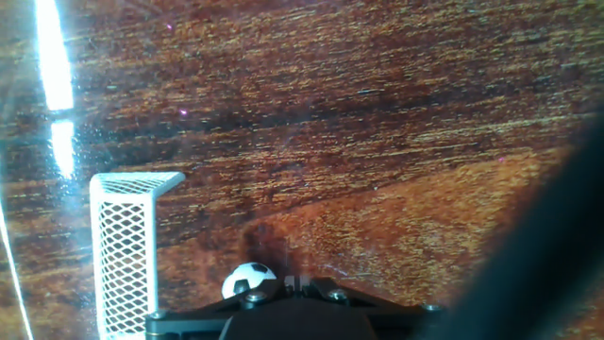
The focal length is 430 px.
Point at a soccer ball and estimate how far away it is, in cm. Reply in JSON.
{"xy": [252, 272], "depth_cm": 25.7}
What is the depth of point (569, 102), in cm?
27.0
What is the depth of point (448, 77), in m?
0.27
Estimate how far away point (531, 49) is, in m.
0.27
